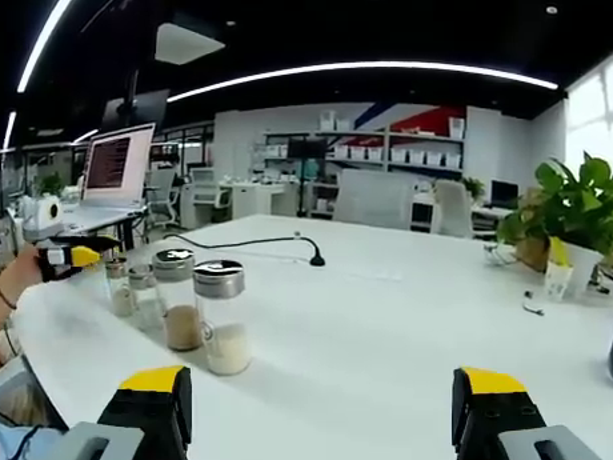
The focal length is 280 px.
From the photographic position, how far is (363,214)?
1.585 meters

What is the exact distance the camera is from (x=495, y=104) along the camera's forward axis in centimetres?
397.4

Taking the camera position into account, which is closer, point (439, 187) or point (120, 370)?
point (120, 370)

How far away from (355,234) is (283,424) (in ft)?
2.856

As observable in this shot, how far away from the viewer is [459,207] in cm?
182.8

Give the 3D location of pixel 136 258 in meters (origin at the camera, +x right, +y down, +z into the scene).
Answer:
(-0.460, 0.069, 0.658)

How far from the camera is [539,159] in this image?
3451 millimetres

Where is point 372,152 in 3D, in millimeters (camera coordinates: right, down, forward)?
(1218, -1460, 5038)

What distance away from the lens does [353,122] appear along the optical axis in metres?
5.125

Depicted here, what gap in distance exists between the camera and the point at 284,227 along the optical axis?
3.669 ft

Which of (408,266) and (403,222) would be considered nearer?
(408,266)

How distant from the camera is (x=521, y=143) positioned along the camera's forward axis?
3857 mm

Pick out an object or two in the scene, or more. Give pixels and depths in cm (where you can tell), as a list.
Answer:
- potted plant (580, 212)
- laptop (120, 163): 70.4 cm

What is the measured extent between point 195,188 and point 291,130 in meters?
2.456

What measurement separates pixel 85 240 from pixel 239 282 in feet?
0.949

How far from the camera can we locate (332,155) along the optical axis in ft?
17.583

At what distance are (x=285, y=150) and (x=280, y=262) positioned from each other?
5.128 metres

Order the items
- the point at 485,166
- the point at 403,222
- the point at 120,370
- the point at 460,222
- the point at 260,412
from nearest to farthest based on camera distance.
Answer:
the point at 260,412 → the point at 120,370 → the point at 403,222 → the point at 460,222 → the point at 485,166
